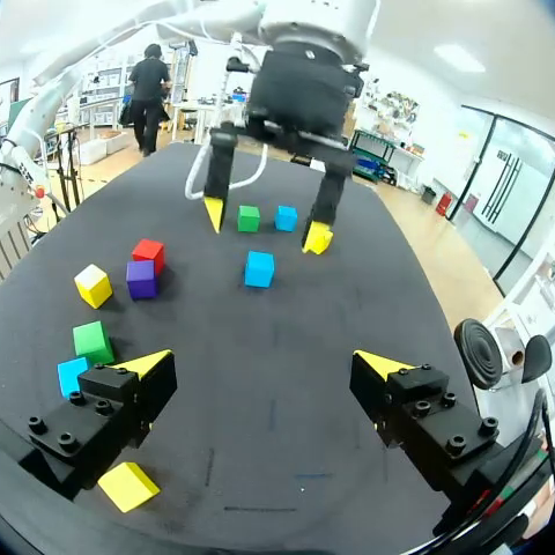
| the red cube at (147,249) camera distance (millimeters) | 259 |
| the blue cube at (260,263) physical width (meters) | 0.032 |
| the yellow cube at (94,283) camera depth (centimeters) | 20.1 |
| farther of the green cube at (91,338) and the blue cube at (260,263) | blue cube |
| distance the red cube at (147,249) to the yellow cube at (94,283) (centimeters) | 7.8 |
